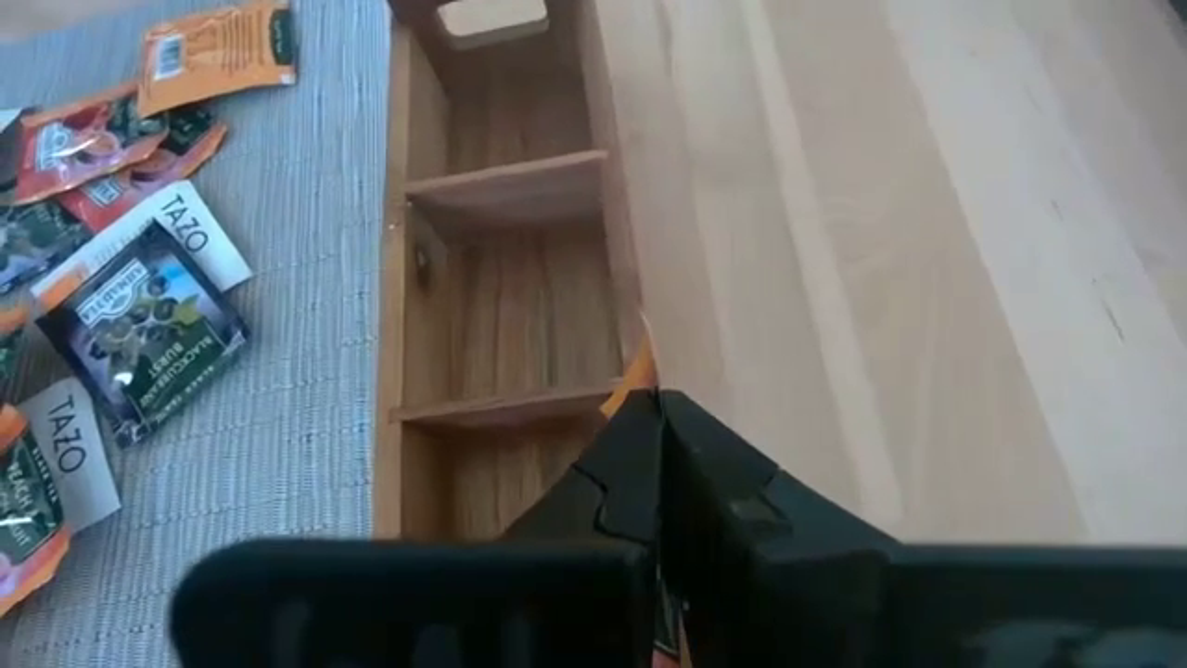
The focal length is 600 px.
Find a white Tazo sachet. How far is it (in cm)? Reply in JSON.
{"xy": [175, 206], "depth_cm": 26.6}
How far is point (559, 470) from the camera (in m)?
0.200
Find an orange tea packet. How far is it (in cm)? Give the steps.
Pixel: (219, 52)
Edges: (141, 70), (294, 38)
Apparent size = sqrt((294 - 141)**2 + (70 - 38)**2) = 156 px
Real size ~ 7.8 cm
Depth = focal length * real size / apparent size = 600 * 7.8 / 156 = 30.0 cm
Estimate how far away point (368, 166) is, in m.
0.267
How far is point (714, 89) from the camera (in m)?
0.252
